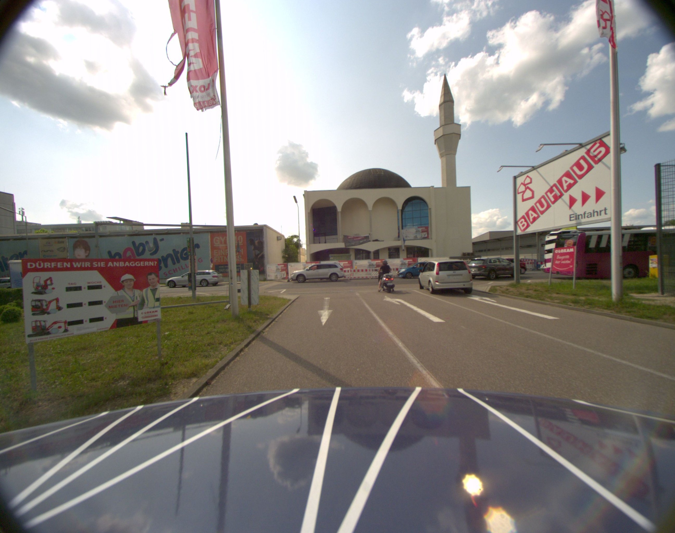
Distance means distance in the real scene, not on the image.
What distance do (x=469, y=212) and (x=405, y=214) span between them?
28.5 ft

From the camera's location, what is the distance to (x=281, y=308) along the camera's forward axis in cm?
893

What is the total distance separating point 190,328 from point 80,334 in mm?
3174

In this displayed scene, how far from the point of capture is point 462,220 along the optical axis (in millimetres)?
33299

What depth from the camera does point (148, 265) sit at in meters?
32.4

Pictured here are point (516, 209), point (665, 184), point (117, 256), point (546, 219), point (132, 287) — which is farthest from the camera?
point (117, 256)

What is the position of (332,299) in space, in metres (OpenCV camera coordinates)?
(-0.28, 1.42, 11.04)

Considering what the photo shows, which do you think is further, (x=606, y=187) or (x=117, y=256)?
(x=117, y=256)

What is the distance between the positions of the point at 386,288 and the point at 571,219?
763cm

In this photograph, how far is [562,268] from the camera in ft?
32.2

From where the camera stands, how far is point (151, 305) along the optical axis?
3.72 m

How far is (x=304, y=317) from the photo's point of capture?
7.58m

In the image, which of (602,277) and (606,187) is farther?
(602,277)

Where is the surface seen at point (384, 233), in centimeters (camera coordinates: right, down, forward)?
(668, -516, 3441)

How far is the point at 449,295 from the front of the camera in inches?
436

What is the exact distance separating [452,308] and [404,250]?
2531 centimetres

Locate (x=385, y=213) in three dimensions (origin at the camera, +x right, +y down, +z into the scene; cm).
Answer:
(676, -805, 3437)

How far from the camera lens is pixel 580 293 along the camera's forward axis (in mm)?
8926

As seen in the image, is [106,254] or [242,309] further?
[106,254]

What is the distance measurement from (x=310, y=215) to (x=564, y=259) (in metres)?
28.9

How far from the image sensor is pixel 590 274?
1486 centimetres

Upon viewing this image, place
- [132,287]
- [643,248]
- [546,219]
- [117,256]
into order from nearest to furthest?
[132,287] < [546,219] < [643,248] < [117,256]

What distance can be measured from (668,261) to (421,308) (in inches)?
290
